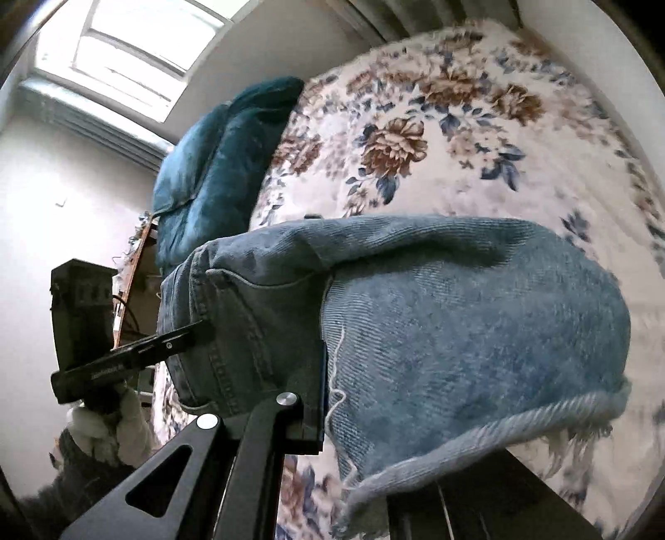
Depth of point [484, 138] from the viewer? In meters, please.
0.349 m
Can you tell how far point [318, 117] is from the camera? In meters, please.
0.706 m
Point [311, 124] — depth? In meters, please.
0.713 m
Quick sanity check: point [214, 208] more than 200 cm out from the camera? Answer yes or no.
no
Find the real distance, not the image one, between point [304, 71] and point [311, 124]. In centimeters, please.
65.6 cm
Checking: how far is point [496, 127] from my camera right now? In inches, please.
13.3 in
